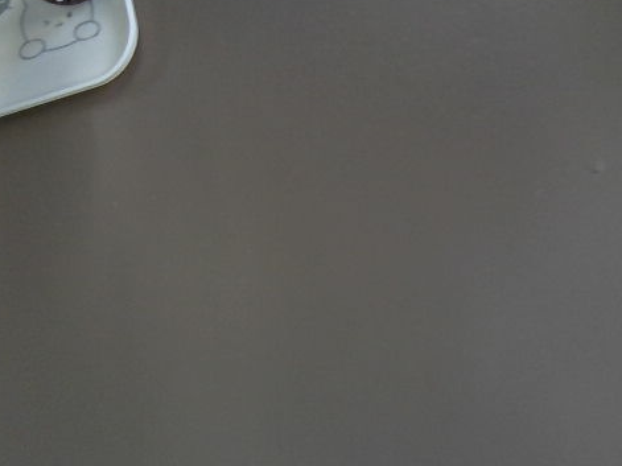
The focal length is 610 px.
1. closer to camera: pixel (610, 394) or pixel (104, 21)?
pixel (610, 394)
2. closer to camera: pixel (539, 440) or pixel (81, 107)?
pixel (539, 440)
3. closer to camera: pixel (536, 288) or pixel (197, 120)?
pixel (536, 288)
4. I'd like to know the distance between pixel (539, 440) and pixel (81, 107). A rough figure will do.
35 centimetres
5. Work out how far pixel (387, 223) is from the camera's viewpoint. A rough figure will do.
36 centimetres
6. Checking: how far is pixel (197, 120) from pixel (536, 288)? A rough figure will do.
23 centimetres
